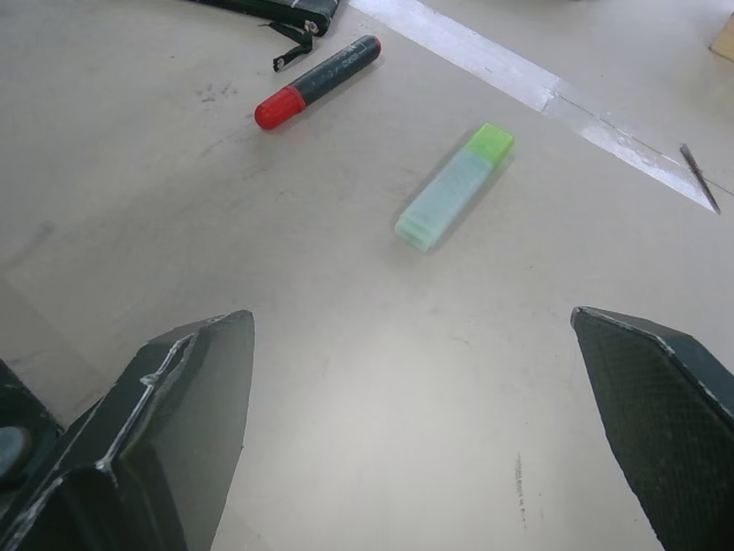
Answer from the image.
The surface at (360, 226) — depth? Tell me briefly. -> 21.8 centimetres or so.
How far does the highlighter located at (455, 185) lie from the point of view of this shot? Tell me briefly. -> The highlighter located at (455, 185) sits about 23.4 centimetres away.
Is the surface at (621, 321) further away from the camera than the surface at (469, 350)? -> No.
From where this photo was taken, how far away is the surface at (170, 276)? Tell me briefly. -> It's roughly 19.3 centimetres from the lens.
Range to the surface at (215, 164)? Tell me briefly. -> Approximately 22.7 centimetres.
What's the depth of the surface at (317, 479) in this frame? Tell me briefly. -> Depth: 15.9 centimetres.
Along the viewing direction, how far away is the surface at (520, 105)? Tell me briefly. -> The depth is 28.1 centimetres.
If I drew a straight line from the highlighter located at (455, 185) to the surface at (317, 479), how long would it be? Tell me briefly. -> Around 15.5 centimetres, point to point.
